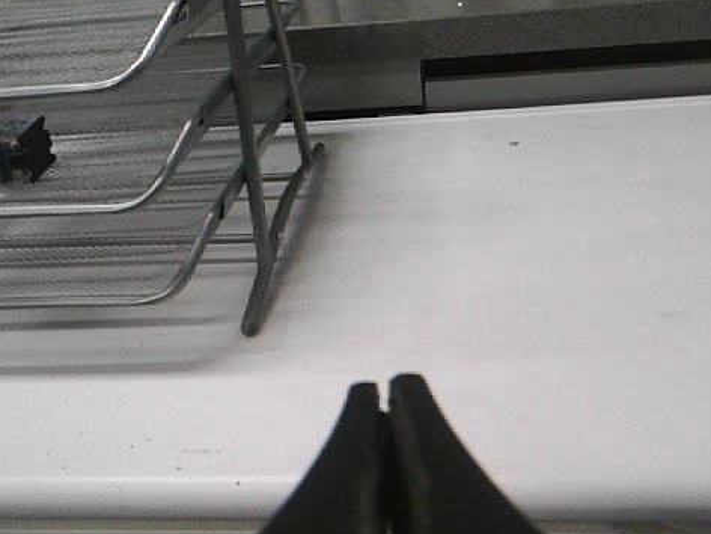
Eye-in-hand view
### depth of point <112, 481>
0.360 m

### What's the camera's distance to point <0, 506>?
0.365 m

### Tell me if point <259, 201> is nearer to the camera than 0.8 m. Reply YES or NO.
YES

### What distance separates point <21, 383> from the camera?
0.432 m

